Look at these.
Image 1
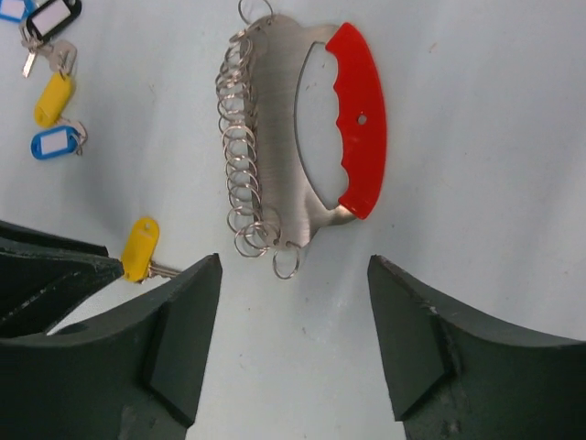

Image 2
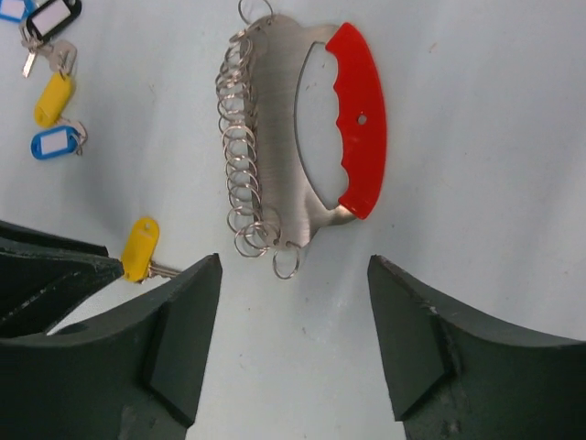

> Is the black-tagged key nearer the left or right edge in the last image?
left
